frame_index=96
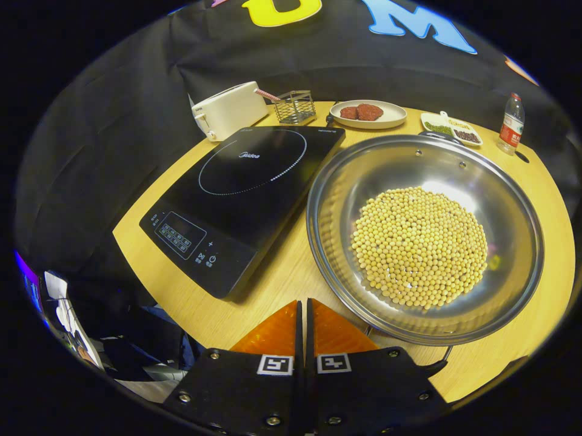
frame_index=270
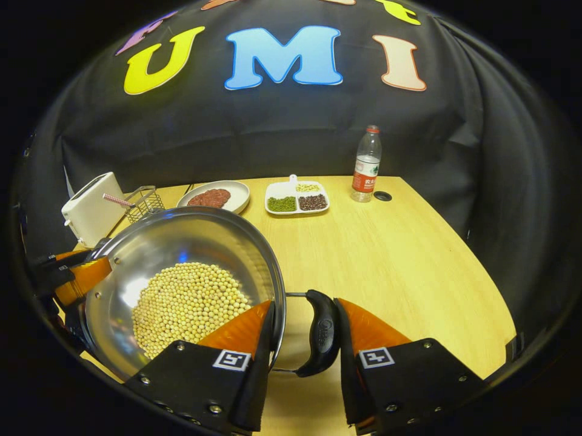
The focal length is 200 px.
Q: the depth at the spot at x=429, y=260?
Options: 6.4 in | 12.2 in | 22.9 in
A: 12.2 in
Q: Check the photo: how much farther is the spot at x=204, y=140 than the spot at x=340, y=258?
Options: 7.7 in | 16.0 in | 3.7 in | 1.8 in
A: 7.7 in
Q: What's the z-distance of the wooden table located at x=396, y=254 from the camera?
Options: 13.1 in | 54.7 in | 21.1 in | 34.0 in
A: 13.1 in
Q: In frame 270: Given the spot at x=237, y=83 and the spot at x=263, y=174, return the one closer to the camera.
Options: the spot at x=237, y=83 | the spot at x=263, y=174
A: the spot at x=237, y=83
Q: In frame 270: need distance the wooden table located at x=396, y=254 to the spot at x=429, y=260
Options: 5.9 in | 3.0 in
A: 3.0 in
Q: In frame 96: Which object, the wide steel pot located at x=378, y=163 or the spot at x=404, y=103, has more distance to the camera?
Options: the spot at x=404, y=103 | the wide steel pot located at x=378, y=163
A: the spot at x=404, y=103
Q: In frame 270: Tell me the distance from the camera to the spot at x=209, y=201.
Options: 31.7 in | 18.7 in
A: 18.7 in
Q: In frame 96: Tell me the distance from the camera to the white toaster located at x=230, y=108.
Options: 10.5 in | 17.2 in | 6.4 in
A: 17.2 in
